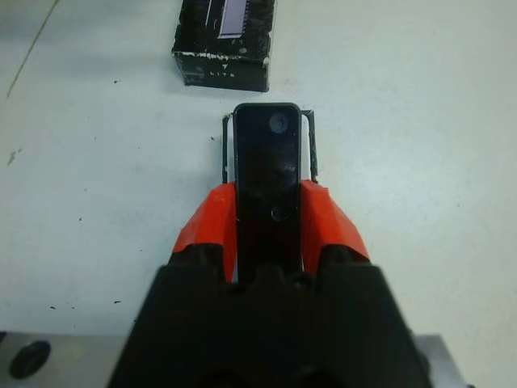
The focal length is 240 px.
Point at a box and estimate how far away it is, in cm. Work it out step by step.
Location: (221, 48)
Opposite edges: (175, 38), (269, 46)
Size in the image = √((269 - 175)² + (46 - 38)²) = 94 px
Physical size ≈ 5.3 cm
Depth = focal length · physical size / size in the image = 240 · 5.3 / 94 = 13.5 cm
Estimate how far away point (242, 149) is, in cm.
11.1
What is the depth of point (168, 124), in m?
0.151
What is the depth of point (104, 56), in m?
0.160
